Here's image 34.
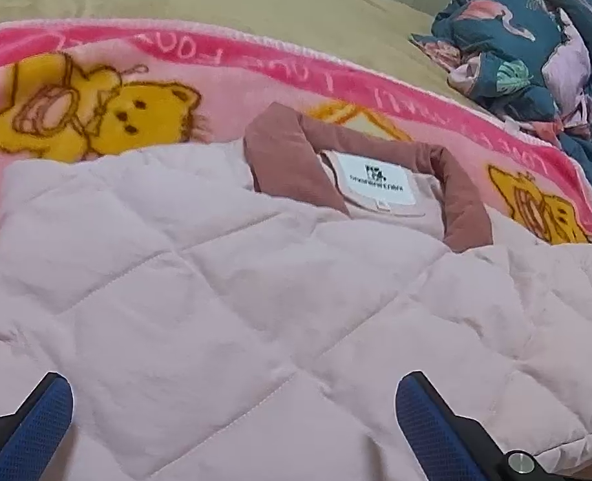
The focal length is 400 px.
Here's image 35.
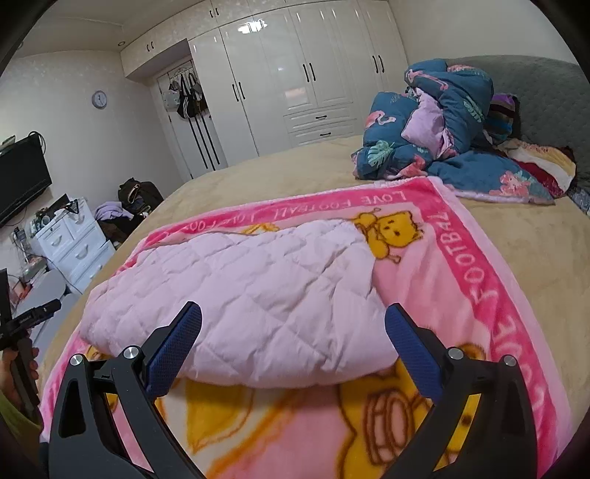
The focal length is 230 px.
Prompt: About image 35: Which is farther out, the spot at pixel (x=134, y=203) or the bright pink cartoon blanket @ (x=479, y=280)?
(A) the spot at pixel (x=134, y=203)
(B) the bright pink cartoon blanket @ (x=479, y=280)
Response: A

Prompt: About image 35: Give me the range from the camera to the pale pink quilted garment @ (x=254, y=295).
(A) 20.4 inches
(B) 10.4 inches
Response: B

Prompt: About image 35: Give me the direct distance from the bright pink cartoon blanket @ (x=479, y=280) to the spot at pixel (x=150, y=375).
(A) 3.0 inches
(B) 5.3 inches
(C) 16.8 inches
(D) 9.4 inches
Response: C

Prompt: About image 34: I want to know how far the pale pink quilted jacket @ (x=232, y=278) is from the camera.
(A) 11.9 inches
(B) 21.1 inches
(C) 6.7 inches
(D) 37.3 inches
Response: C

